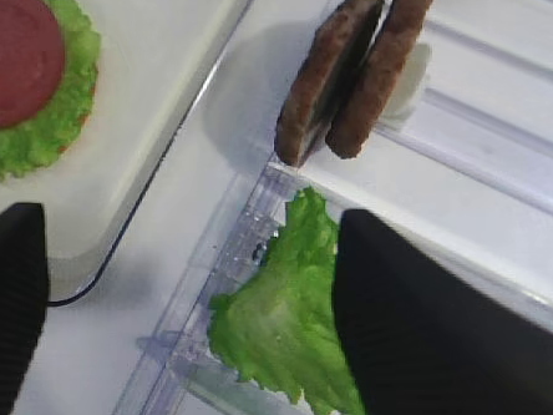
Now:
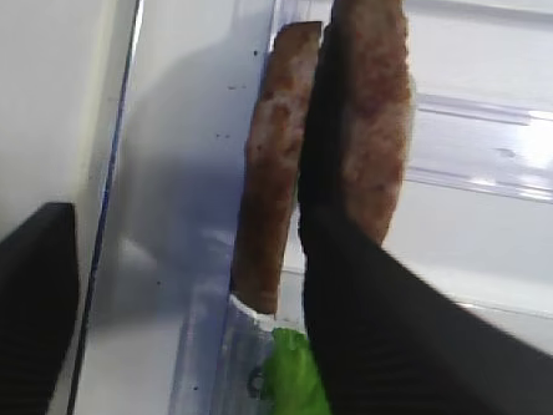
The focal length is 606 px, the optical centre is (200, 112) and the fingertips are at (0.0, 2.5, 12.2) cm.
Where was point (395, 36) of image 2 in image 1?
[423, 1]
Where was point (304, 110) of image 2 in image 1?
[356, 21]
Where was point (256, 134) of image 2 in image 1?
[326, 24]
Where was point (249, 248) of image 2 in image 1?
[297, 91]
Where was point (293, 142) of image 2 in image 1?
[345, 33]
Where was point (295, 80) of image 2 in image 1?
[357, 6]
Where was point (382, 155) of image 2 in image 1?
[395, 53]
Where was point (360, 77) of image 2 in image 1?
[396, 13]
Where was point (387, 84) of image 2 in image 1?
[411, 19]
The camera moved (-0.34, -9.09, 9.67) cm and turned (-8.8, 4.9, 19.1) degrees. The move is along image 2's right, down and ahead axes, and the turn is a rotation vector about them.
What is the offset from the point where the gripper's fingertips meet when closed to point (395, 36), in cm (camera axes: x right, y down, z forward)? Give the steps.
Same point in image 1: (423, 1)
Lens distortion: small
Corrected for the turn = (423, 1) rotated by (8.8, -4.9, -19.1) degrees = (311, -154)
Shift in y = -154 − 36 = -190 px
Pixels from centre = -154 − 112 = -266 px
Depth = (focal length × move down − pixels from centre × move ahead) / shift = (606 × (-9.09) − (-266) × 9.67) / (-190) = (-5508.54 − (-2572.22)) / (-190) = -2936.32 / (-190) = 15.5 cm
Right of the camera = (x − centre x) × depth / focal length = (395 − 200) × 15.5 / 606 = 5.0 cm
Down from the camera = (y − centre y) × depth / focal length = (36 − 112) × 15.5 / 606 = -1.9 cm
From the fingertips = (right, down, depth) − fingertips = (5.0, -1.9, 15.5) − (0.0, 2.5, 12.2) = (5.0, -4.4, 3.3) cm
Is that point where the fingertips would close? no
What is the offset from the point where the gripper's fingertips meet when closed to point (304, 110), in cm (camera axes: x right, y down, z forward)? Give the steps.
Same point in image 1: (356, 21)
Lens distortion: small
Corrected for the turn = (356, 21) rotated by (8.8, -4.9, -19.1) degrees = (253, -113)
Shift in y = -113 − 110 = -223 px
Pixels from centre = -113 − 112 = -225 px
Depth = (focal length × move down − pixels from centre × move ahead) / shift = (606 × (-9.09) − (-225) × 9.67) / (-223) = (-5508.54 − (-2175.75)) / (-223) = -3332.79 / (-223) = 14.9 cm
Right of the camera = (x − centre x) × depth / focal length = (304 − 200) × 14.9 / 606 = 2.6 cm
Down from the camera = (y − centre y) × depth / focal length = (110 − 112) × 14.9 / 606 = 0.0 cm
From the fingertips = (right, down, depth) − fingertips = (2.6, 0.0, 14.9) − (0.0, 2.5, 12.2) = (2.6, -2.5, 2.7) cm
Is that point where the fingertips would close? no
